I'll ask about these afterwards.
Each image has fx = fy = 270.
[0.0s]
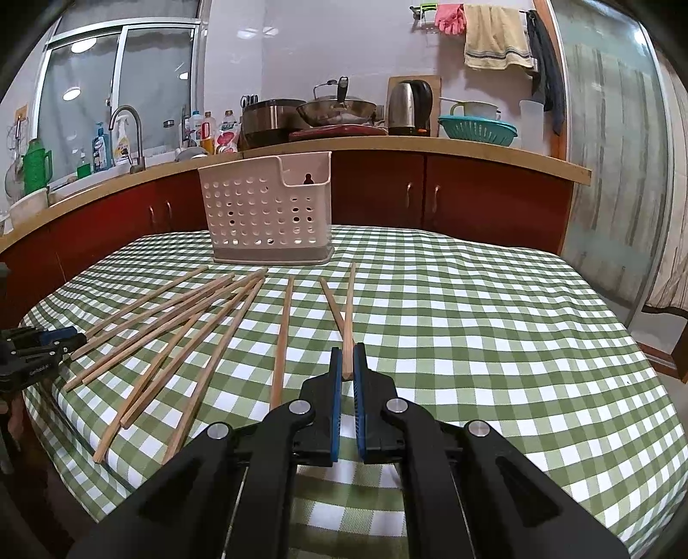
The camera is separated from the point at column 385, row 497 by 0.101 meters.
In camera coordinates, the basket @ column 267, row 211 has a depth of 0.319 meters.
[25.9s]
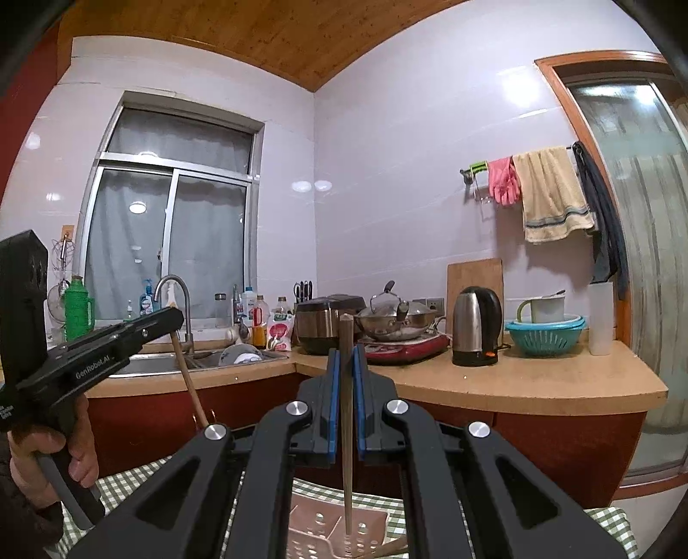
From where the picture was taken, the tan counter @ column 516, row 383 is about 0.481 meters away.
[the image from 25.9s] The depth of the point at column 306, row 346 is 1.097 meters.
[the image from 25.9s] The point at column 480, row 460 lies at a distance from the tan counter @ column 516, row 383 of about 0.576 meters.
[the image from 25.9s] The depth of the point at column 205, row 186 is 1.500 meters.
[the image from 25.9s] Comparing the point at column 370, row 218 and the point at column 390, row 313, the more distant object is the point at column 370, row 218.
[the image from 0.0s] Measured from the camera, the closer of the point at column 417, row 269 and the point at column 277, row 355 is the point at column 277, row 355.
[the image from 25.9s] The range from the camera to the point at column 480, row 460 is 0.054 meters.
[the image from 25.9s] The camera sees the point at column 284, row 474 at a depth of 0.053 meters.
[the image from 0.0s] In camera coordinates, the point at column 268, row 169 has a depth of 0.287 meters.
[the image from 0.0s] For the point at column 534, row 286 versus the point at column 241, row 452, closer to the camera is the point at column 241, row 452.
